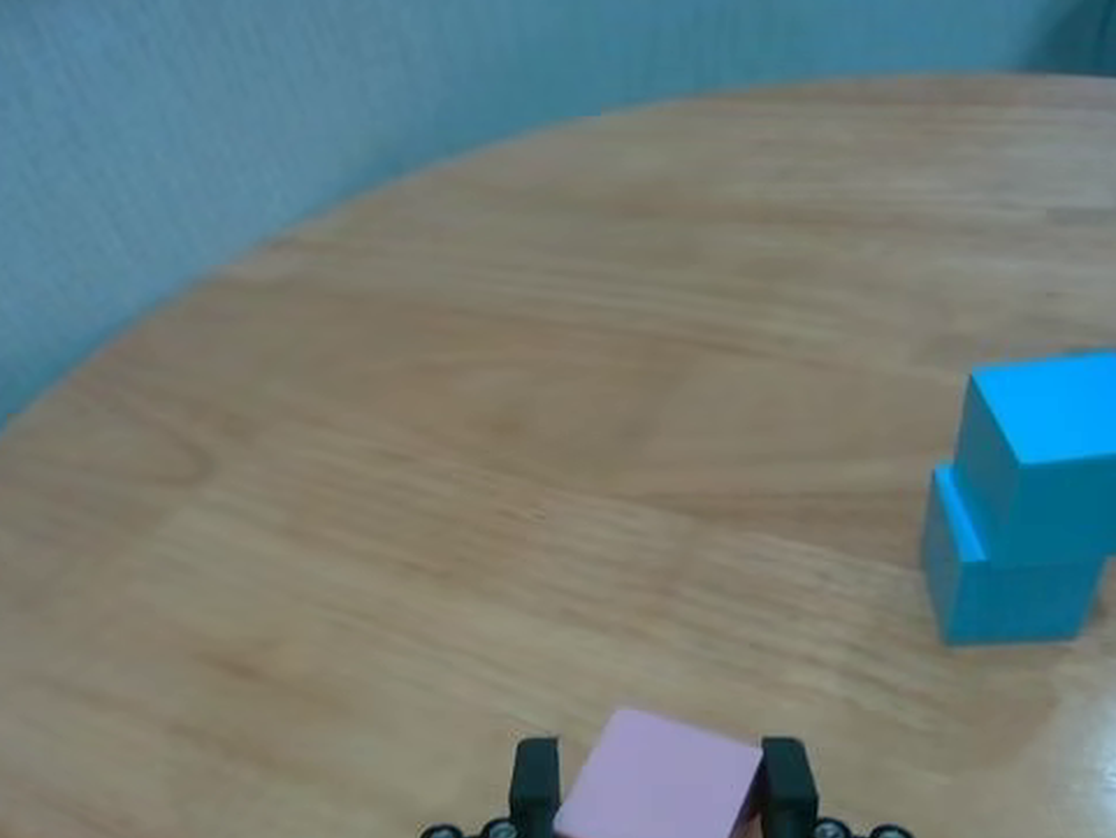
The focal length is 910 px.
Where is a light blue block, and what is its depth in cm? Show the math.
Location: (1068, 444)
Opposite edges: (1060, 358), (1078, 560)
Size in the image = sqrt((1078 - 1060)^2 + (560 - 358)^2) = 203 px
True size ≈ 4.1 cm
Depth = focal length * true size / size in the image = 910 * 4.1 / 203 = 18.4 cm
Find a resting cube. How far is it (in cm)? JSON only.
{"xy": [655, 815], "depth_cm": 16.3}
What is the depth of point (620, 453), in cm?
27.9
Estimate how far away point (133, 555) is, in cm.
28.4
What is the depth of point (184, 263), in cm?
40.4
